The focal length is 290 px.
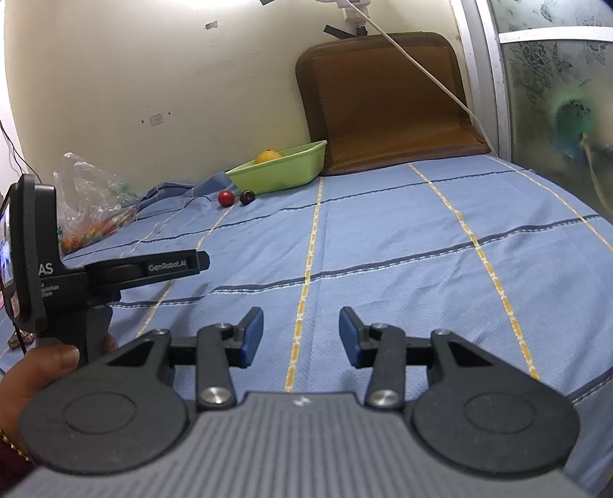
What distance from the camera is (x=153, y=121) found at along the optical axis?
0.57 m

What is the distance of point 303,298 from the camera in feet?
0.73

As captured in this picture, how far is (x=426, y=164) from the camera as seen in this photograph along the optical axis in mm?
435

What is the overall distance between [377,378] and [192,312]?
209 millimetres

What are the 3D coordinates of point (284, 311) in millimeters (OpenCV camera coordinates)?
(-13, 49, 215)

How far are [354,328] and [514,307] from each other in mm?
138

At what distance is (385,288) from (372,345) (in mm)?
122

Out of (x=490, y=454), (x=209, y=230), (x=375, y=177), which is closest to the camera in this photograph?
(x=490, y=454)

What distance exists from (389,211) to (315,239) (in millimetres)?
92

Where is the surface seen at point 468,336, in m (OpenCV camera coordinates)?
(0.105, 0.056, 0.150)

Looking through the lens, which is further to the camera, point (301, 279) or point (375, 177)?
point (375, 177)

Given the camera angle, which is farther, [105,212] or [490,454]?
[105,212]

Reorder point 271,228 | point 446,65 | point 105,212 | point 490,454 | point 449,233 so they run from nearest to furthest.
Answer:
1. point 490,454
2. point 449,233
3. point 271,228
4. point 446,65
5. point 105,212

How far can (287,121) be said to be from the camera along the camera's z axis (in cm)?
58.3

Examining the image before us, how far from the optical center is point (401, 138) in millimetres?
552

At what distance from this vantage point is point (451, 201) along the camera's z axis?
0.29 meters

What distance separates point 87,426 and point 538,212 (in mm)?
357

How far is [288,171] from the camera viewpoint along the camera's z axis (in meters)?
0.46

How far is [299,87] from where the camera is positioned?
0.53m

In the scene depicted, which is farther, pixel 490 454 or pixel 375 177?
pixel 375 177

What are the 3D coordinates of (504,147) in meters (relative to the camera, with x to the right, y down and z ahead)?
(0.477, -0.234, 0.515)

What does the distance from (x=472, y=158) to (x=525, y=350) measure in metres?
0.40

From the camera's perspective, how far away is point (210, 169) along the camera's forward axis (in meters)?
0.64
